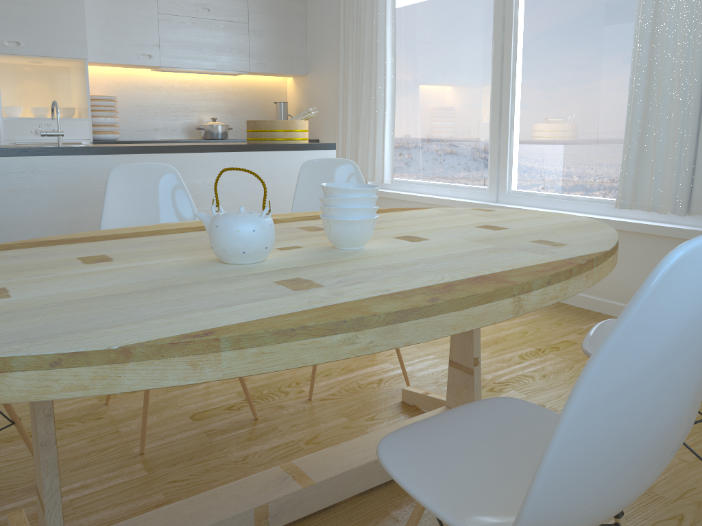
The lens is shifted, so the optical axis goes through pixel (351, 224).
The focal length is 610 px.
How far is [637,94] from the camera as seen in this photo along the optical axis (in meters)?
3.08

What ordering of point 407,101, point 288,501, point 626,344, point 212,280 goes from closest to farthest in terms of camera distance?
point 626,344, point 212,280, point 288,501, point 407,101

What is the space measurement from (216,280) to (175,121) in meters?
4.60

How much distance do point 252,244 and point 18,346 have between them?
21.9 inches

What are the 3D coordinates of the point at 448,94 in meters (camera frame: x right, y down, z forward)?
(0.71, -0.95, 4.40)

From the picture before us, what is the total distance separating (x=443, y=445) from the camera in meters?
1.09

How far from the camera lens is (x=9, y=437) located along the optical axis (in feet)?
6.70

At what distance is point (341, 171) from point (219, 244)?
1471 millimetres

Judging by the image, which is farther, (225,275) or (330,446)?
(330,446)

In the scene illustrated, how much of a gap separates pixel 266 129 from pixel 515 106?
161 centimetres

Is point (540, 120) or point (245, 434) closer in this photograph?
point (245, 434)

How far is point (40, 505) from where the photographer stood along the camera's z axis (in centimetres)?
127

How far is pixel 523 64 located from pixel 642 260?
1.43m

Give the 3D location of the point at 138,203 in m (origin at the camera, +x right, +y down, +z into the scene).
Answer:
(-0.81, -0.08, 2.31)

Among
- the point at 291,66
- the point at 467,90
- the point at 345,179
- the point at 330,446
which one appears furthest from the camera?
the point at 291,66

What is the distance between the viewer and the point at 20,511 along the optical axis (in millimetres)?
1559

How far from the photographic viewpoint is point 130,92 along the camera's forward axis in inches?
206

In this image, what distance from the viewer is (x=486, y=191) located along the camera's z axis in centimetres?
417

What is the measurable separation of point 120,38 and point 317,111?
214 cm

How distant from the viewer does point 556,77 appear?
366 cm

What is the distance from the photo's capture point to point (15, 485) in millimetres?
1762

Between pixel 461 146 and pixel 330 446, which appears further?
pixel 461 146

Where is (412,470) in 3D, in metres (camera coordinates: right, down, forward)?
(0.10, 0.40, 0.99)
